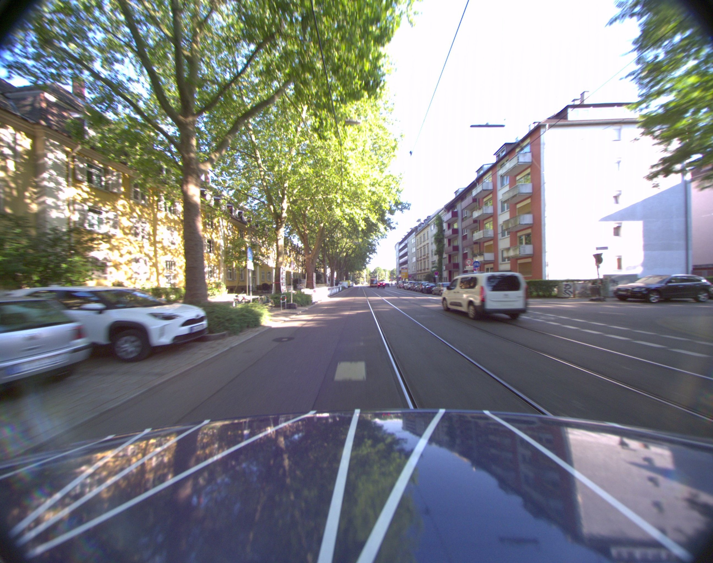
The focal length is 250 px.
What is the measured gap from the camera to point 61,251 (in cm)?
1251

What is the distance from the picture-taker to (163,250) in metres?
21.7

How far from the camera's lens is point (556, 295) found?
1926 centimetres

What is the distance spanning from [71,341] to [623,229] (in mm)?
32588

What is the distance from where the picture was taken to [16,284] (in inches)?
432

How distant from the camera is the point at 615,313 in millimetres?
11866

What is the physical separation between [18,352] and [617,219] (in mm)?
32551

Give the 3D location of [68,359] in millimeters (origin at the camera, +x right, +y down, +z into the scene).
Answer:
(-4358, 1129, 3777)

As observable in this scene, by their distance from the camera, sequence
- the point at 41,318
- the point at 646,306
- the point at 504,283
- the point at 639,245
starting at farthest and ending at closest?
the point at 639,245 > the point at 646,306 > the point at 504,283 > the point at 41,318

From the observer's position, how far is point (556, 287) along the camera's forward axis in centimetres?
1860

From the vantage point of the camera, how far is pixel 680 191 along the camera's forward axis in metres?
21.2

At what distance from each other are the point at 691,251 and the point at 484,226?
66.6 feet

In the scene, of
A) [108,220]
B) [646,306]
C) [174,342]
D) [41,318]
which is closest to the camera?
[41,318]

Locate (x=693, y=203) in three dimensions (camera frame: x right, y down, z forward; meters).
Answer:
(34.98, -8.40, 26.14)

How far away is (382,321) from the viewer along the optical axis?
10.3 metres

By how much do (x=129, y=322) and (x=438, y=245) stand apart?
47630 mm

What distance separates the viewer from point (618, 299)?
16.5 meters

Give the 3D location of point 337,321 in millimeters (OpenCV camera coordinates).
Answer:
(-889, 1597, 10769)

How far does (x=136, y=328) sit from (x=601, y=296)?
22221 millimetres

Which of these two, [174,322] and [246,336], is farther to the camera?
[246,336]

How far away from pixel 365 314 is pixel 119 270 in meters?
18.2

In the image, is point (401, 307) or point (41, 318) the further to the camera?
point (401, 307)

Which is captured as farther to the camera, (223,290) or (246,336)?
(223,290)
